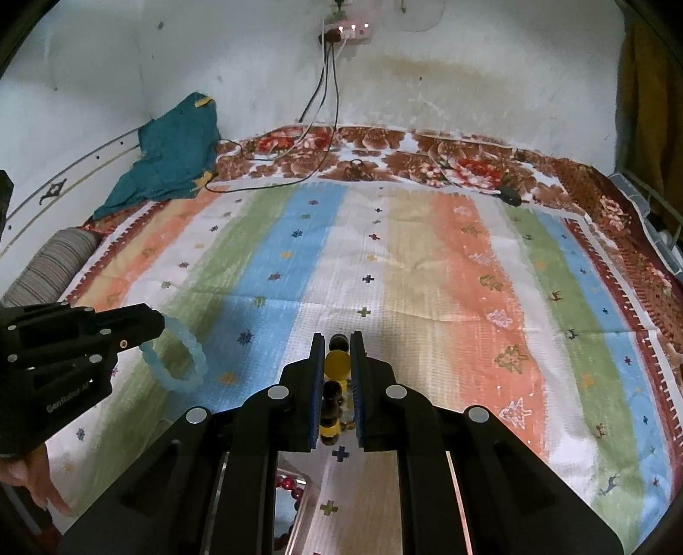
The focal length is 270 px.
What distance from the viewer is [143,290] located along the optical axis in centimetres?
37.5

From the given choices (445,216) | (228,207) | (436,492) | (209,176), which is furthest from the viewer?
(209,176)

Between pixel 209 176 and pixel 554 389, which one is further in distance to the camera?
pixel 209 176

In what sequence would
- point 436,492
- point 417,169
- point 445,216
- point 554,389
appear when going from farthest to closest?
point 417,169 → point 445,216 → point 554,389 → point 436,492

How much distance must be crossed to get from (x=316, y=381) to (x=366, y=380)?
0.64 inches

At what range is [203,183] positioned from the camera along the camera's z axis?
713 mm

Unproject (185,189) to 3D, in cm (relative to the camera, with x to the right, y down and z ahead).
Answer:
(-47.9, -27.2, 68.3)

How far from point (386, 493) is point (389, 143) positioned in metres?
0.87

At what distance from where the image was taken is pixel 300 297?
360 millimetres

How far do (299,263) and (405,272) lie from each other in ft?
0.54

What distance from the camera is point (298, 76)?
733 mm

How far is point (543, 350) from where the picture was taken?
269 mm

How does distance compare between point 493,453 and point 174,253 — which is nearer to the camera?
point 493,453

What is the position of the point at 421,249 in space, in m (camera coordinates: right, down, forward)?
(0.135, -0.047, 0.432)

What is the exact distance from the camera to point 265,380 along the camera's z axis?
27.0 cm

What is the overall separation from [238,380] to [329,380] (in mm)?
208

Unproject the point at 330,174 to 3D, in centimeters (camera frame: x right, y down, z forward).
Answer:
(-2.9, -28.5, 69.4)

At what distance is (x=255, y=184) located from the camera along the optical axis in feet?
2.20

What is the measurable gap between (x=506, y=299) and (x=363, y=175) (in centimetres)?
49.6

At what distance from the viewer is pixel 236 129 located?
2.958ft

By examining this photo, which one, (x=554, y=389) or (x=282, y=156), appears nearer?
(x=554, y=389)

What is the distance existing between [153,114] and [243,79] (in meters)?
0.55

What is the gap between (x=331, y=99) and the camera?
0.78 m
